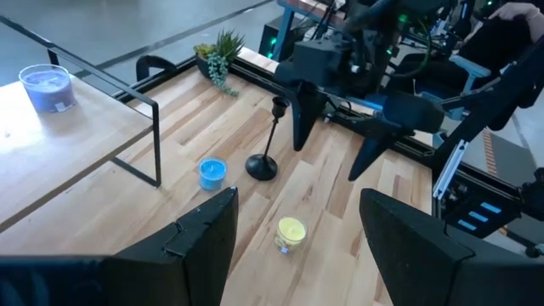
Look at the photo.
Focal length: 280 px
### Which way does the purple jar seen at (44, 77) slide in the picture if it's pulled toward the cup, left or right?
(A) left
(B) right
B

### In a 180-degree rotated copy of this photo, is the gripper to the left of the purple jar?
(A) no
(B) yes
B

